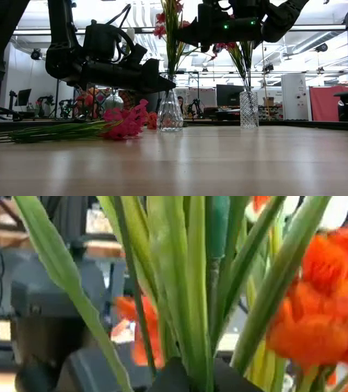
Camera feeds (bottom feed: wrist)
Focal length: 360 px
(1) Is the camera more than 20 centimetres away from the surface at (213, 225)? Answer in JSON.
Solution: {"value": false}
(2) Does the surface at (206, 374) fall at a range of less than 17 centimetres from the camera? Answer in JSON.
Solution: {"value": true}
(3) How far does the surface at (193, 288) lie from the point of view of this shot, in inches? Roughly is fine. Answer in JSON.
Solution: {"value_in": 4}
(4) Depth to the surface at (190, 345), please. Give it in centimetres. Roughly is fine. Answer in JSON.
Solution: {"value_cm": 10}
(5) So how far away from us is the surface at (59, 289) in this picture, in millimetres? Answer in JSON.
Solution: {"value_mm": 216}
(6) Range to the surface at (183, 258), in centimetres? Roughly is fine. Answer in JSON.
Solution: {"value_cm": 10}
